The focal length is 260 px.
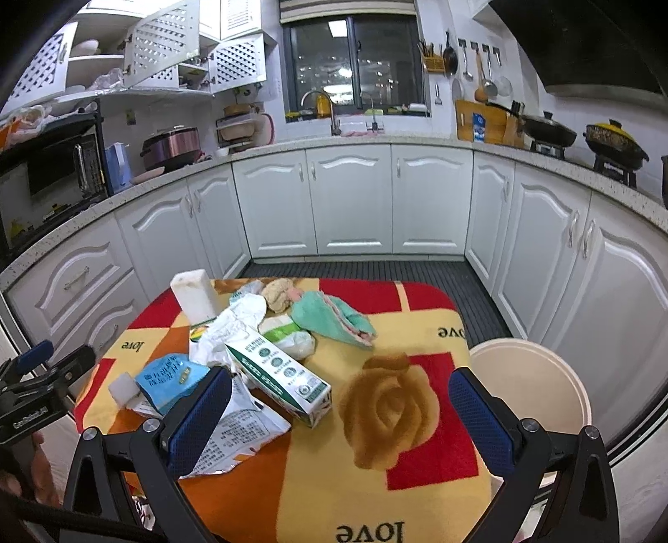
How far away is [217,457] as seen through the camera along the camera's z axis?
0.19 m

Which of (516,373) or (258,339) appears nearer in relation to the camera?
(258,339)

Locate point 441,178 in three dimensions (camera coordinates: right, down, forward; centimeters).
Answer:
(57.3, -64.6, 122.0)

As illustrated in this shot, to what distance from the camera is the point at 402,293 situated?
1.325 feet

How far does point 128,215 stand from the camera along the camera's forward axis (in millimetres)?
628

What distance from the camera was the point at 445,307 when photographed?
1.207 feet

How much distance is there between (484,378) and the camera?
0.40 meters

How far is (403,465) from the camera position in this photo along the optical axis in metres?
0.19

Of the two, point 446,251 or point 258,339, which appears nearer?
point 258,339

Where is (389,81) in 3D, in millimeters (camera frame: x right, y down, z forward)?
(404, -1638, 1421)

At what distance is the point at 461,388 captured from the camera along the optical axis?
0.311 ft

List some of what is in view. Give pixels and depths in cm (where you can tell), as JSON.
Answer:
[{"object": "glossy cabinet doors", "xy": [353, 201], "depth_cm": 136.9}, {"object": "dark window", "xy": [353, 69]}]

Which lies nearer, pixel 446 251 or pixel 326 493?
pixel 326 493

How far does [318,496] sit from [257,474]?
6.0 centimetres

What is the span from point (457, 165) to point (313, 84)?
1.29 m

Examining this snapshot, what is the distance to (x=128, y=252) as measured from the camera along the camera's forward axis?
2.121ft

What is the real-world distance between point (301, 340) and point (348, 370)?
6.7 cm

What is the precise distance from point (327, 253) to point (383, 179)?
56.4 centimetres
